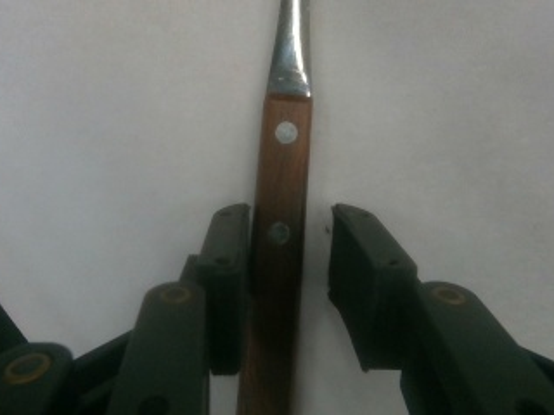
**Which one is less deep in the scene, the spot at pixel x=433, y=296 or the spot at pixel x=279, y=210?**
The spot at pixel x=433, y=296 is closest.

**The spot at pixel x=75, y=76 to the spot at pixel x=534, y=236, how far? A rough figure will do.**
It's about 14 centimeters.

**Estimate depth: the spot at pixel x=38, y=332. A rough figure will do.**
It's 11 centimeters away.

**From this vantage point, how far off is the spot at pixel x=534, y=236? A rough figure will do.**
The camera is 11 centimeters from the spot at pixel x=534, y=236.

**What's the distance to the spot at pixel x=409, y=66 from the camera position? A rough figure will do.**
Maybe 11 centimeters.

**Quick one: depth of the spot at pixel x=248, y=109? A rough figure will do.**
Approximately 11 centimeters.

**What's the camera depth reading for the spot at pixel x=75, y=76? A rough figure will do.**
Looks like 11 centimeters.

